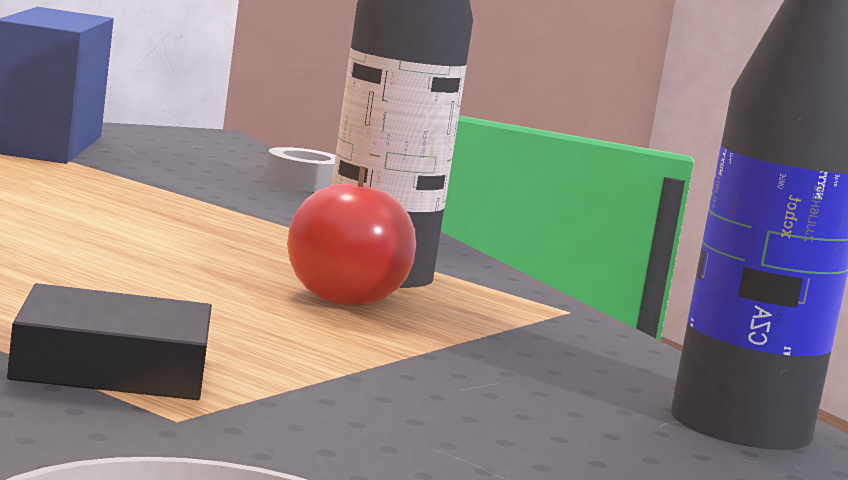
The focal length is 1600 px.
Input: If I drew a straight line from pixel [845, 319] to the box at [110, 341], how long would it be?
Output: 363.9 centimetres
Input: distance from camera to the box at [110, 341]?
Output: 59.2 centimetres
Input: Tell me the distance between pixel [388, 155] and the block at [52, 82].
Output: 28.9 centimetres
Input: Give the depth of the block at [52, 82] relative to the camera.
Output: 98.9 centimetres
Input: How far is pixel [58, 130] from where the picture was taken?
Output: 99.6 centimetres
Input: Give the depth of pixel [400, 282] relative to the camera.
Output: 76.1 centimetres
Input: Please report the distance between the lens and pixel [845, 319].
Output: 403.1 centimetres
